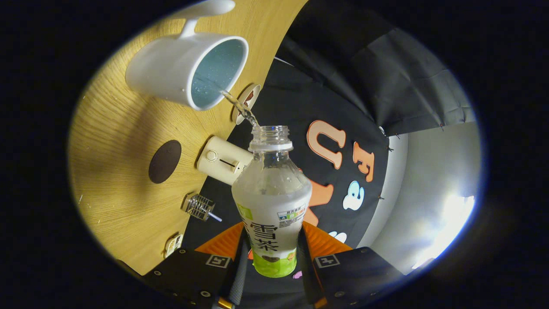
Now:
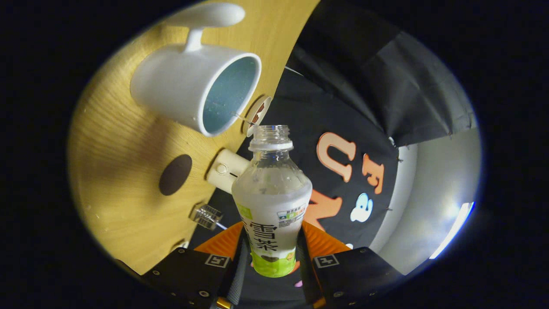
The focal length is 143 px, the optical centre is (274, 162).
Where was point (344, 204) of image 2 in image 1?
[335, 191]
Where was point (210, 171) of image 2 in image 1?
[199, 158]
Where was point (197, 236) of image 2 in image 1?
[190, 228]
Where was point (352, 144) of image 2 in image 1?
[342, 132]
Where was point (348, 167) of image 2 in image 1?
[338, 154]
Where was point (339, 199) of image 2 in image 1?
[331, 186]
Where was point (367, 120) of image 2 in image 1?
[357, 110]
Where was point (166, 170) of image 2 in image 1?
[156, 156]
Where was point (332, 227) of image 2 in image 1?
[325, 215]
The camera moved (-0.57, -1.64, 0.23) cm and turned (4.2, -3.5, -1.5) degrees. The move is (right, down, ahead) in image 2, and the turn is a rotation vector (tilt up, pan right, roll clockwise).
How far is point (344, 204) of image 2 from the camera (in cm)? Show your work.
Match in image 1: (335, 191)
Lens distortion: too large to triangulate
Depth by eye ~ 73.2 cm
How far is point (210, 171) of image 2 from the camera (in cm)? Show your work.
Match in image 1: (199, 158)
Lens distortion: too large to triangulate
Depth by eye ~ 36.9 cm
